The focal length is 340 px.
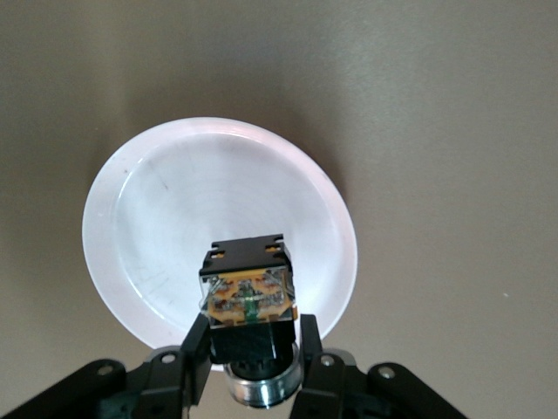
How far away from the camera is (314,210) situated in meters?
0.223

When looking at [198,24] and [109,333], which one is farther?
[109,333]

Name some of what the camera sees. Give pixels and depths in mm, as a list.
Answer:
- orange switch (248,301): 132 mm
- pink plate (175,219): 236 mm

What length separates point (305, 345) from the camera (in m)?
0.128

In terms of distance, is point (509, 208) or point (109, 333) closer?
point (509, 208)

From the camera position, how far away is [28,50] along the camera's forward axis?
0.210 meters

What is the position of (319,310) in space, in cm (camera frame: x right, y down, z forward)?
(2.8, 7.1, 24.2)

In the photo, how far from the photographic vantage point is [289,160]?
211 mm

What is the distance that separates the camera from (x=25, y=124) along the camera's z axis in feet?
0.742

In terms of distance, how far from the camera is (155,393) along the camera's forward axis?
9.5 cm

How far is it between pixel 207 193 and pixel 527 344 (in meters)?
0.259

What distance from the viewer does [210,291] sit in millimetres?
131

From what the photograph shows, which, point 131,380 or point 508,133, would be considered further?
point 508,133

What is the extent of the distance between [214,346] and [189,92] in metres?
0.152

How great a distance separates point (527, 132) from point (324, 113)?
0.403ft

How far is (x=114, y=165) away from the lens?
0.217 m

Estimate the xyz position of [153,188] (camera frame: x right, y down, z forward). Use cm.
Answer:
(-8.7, -1.6, 23.0)

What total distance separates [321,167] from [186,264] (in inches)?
4.75
